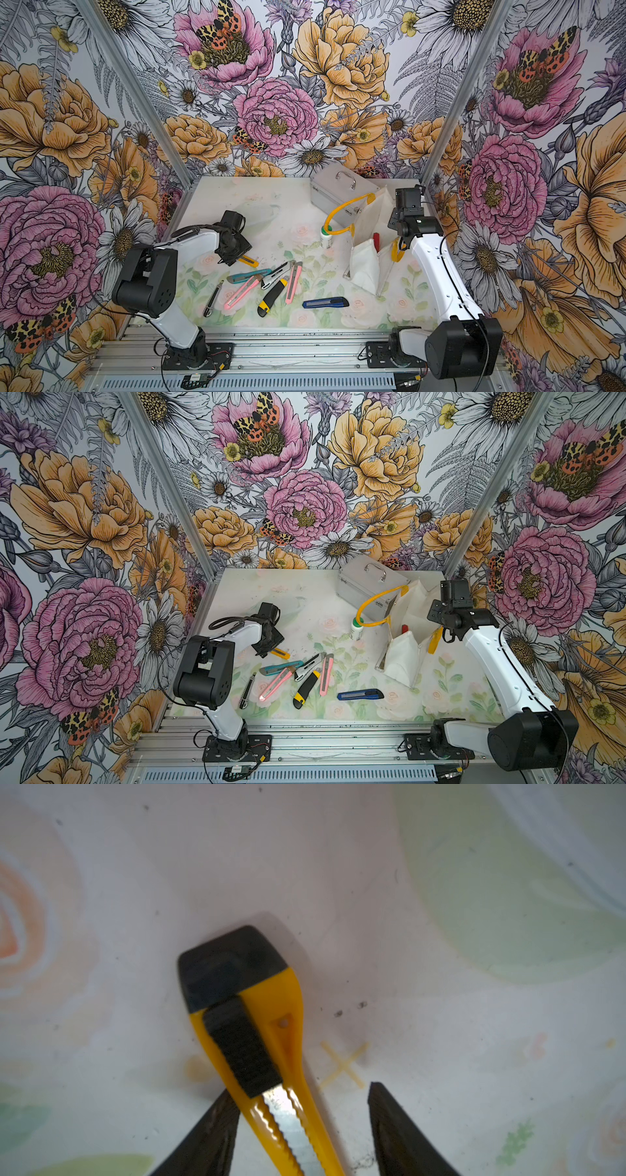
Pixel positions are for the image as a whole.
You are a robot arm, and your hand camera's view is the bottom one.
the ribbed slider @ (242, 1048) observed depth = 7.1 centimetres
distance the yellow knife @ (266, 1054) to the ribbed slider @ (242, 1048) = 0.8 centimetres
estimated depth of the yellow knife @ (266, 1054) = 7.4 centimetres
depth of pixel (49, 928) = 7.0 centimetres
